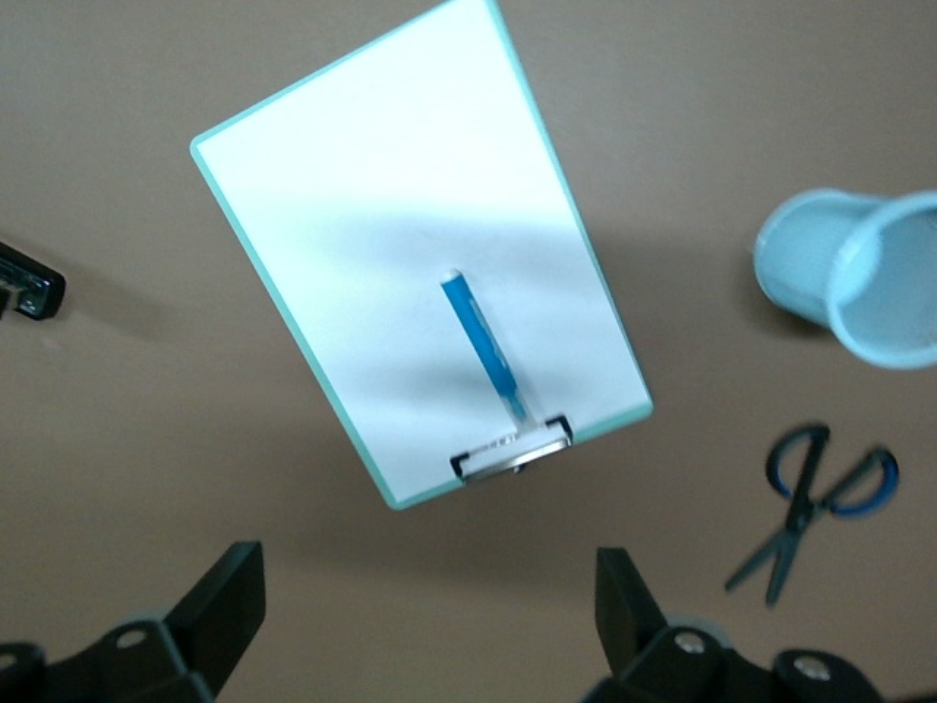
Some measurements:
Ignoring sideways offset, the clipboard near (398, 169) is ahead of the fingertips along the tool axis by 9in.
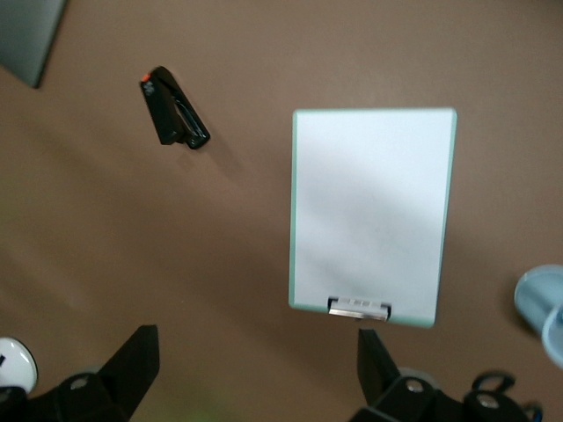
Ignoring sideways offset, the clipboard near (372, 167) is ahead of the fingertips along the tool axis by 13in.
